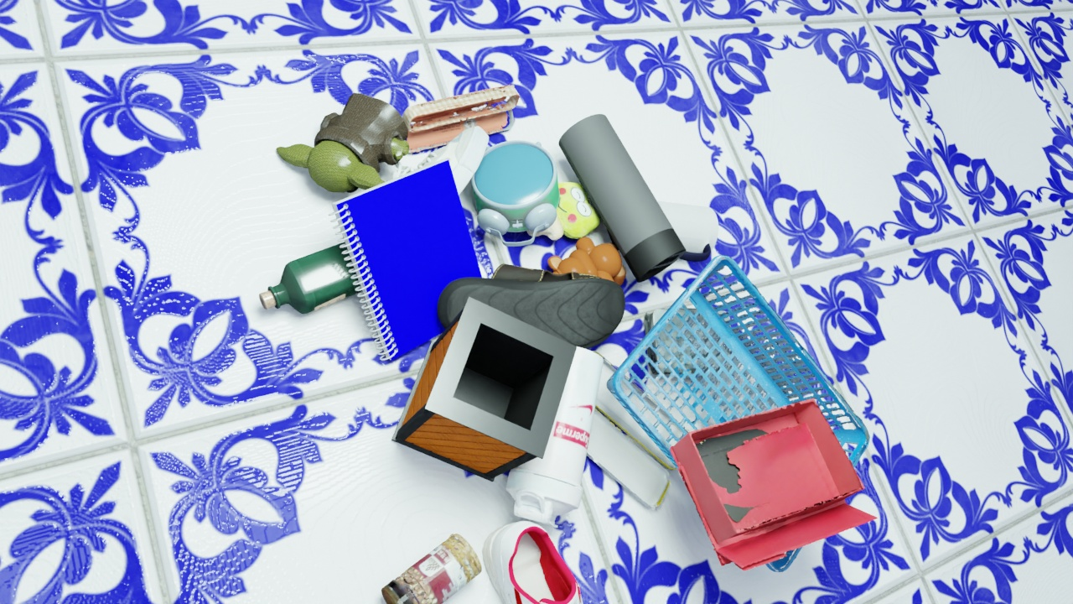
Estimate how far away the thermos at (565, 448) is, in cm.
97.1
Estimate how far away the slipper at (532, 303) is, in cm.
104.2
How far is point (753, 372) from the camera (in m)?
1.006
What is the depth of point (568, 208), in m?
1.113
